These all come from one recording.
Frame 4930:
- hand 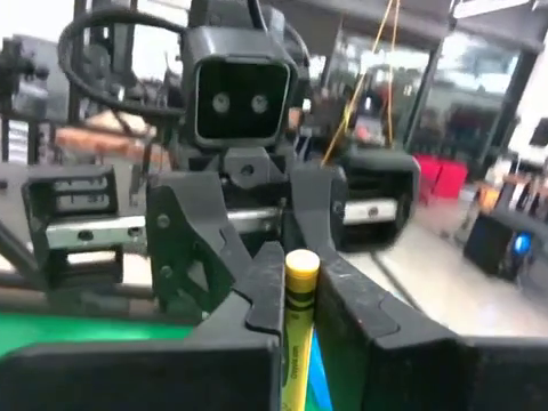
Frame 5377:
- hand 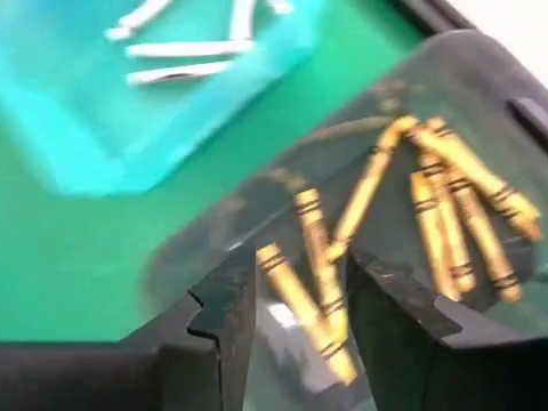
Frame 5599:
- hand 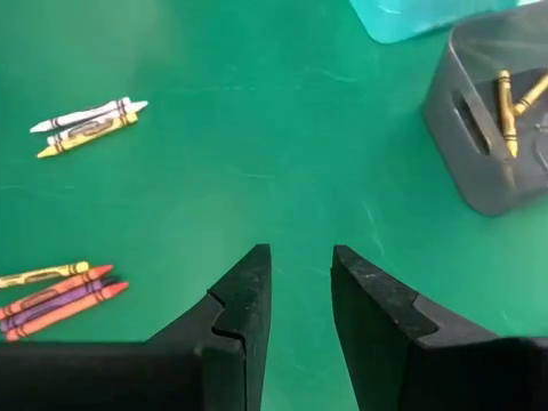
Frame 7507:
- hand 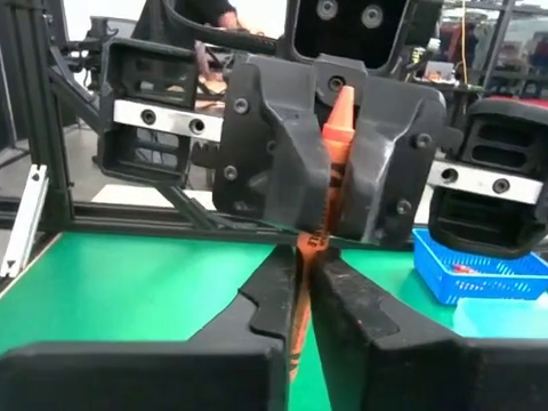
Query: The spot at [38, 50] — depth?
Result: 0.44 meters.
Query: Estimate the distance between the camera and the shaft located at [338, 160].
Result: 0.09 meters.
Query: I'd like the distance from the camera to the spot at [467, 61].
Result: 4.06 meters.
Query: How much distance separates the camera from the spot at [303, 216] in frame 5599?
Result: 0.30 meters.
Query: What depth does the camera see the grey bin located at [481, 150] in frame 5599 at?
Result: 0.27 meters.
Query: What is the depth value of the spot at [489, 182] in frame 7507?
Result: 0.14 meters.
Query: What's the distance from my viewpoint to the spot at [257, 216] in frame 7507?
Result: 0.13 meters.
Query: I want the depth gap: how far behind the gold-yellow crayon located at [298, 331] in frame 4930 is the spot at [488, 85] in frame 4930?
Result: 4.39 meters.
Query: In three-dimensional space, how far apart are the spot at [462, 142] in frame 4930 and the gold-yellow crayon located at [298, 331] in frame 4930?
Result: 5.24 meters.
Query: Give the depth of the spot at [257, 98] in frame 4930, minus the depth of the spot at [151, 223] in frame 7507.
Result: -0.40 meters.
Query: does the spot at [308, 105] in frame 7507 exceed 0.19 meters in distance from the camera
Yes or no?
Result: No.
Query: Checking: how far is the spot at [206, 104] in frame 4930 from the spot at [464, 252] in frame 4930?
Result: 3.88 meters.
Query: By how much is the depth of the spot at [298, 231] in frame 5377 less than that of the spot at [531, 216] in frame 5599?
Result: 0.07 meters.
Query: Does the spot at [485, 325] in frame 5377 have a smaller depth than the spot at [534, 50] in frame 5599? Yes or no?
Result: Yes.
